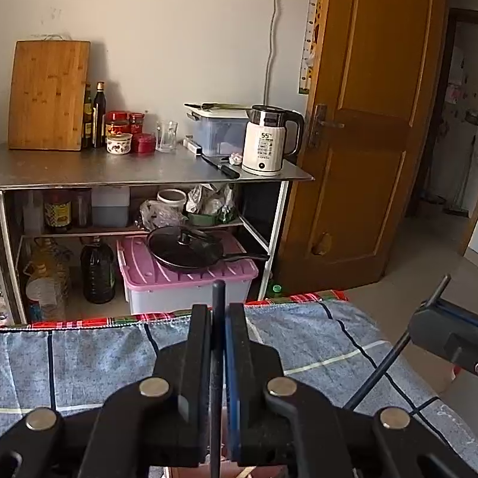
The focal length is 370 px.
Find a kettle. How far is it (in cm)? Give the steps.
Pixel: (265, 142)
Edge pixels: (270, 173), (276, 106)
Apparent size = sqrt((276 - 270)^2 + (173 - 106)^2) = 67 px
Real size ≈ 23.9 cm
Depth = focal length * real size / apparent size = 370 * 23.9 / 67 = 132.0 cm
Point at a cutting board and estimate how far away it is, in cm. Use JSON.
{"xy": [50, 70], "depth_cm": 122.9}
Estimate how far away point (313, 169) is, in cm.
149.1
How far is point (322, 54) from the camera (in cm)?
126.9
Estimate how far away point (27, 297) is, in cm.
130.9
